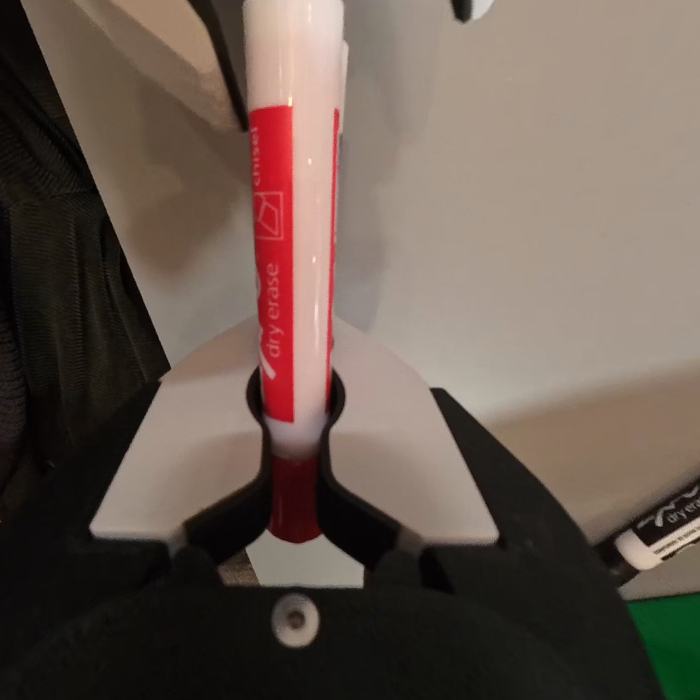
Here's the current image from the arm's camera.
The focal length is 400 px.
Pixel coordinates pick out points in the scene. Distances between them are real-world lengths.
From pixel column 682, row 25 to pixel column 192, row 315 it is 204 millimeters.
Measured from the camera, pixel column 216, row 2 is 133 millimeters away.
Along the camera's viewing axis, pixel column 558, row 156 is 160 millimeters out.
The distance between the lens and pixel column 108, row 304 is 246 millimeters.
